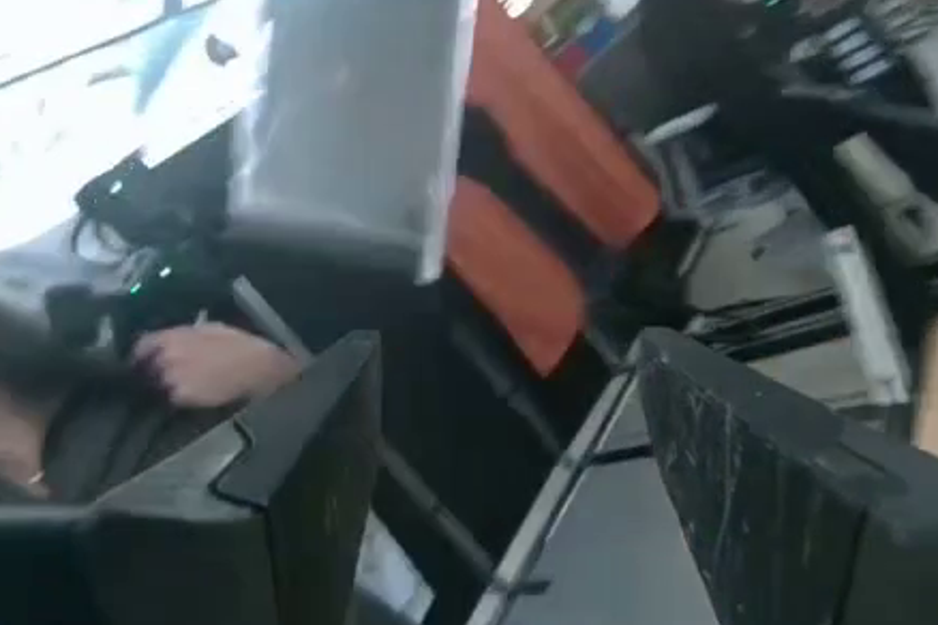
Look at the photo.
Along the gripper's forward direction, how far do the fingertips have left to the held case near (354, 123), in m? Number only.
0.172
